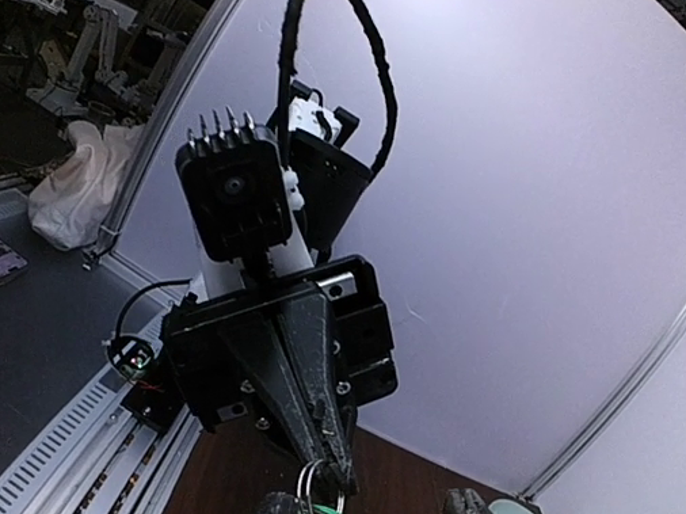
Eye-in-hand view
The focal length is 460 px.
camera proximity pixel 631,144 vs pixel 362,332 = Pixel 362,332.
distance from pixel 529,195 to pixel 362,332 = 60.0 centimeters.
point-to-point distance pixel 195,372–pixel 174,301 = 63.3 centimeters.
